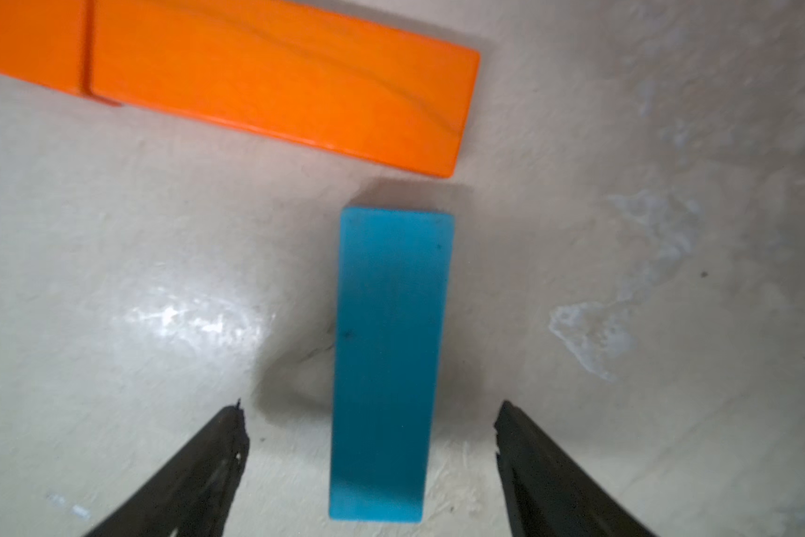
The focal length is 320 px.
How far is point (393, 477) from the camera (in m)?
0.095
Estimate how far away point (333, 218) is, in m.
0.095
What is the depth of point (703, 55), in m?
0.088
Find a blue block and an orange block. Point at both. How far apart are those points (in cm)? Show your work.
Blue block: at (395, 245), depth ≈ 8.3 cm
Orange block: at (212, 52), depth ≈ 7.5 cm
Offset in the image plane ≈ 6.2 cm
Depth offset = 8.3 − 7.5 = 0.8 cm
Total distance = √(offset in the image plane² + depth offset²) = √(6.2² + 0.8²) = 6.3 cm
